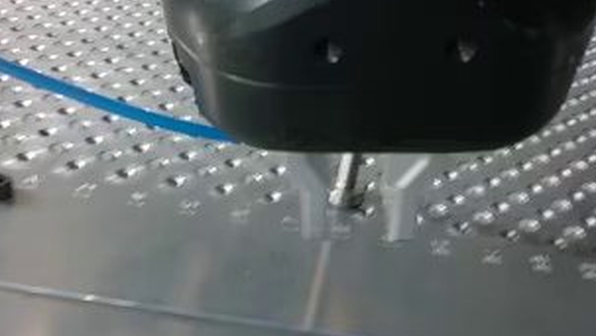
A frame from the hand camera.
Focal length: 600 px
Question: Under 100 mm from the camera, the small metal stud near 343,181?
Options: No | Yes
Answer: No

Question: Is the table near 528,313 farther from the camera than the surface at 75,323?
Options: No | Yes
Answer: Yes

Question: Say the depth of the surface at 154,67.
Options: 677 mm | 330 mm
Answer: 330 mm

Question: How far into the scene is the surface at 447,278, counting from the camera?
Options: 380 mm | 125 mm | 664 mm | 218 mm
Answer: 218 mm

